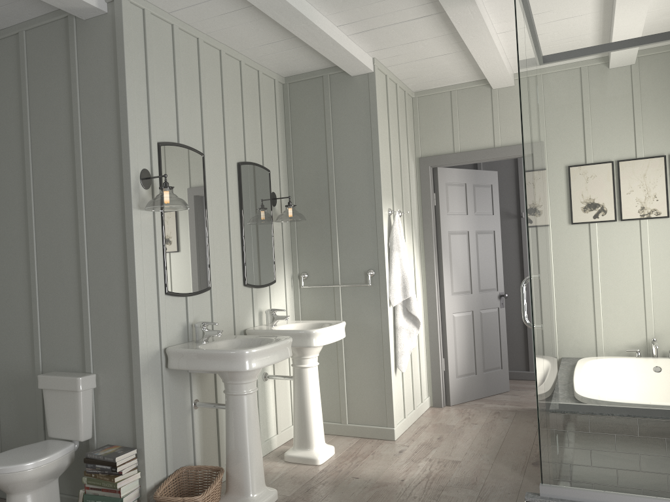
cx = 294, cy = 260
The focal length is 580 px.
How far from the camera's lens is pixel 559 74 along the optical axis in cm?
198

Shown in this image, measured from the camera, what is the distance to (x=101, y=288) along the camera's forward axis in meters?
3.09

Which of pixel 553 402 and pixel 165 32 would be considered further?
pixel 165 32

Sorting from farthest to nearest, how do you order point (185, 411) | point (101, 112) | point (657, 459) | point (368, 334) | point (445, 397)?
1. point (445, 397)
2. point (368, 334)
3. point (185, 411)
4. point (101, 112)
5. point (657, 459)

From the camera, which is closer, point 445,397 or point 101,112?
point 101,112

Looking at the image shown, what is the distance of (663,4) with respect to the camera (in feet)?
6.02

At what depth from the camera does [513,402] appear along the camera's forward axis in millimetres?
5072

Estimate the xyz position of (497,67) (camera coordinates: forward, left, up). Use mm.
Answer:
(4257, -1496, 1418)

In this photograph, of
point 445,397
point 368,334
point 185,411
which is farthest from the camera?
point 445,397

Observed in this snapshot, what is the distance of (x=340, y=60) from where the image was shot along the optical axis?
3.94 m

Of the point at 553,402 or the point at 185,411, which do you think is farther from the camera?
the point at 185,411

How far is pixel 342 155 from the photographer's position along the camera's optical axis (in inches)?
171

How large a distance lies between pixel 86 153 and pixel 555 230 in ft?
7.76

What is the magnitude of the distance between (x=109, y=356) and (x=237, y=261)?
43.4 inches

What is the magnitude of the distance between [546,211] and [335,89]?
8.75 ft

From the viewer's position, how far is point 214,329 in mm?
3546

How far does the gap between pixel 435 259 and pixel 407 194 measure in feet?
2.19

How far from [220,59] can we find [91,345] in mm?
1983

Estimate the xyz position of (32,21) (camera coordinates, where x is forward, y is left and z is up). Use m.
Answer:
(3.27, 1.48, 1.35)

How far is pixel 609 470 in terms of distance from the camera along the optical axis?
1.93 m

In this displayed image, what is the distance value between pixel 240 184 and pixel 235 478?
72.8 inches

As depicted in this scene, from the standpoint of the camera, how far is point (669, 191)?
1.84 meters

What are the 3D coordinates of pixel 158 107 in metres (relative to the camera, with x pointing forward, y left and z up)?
(3.20, 0.75, 0.85)
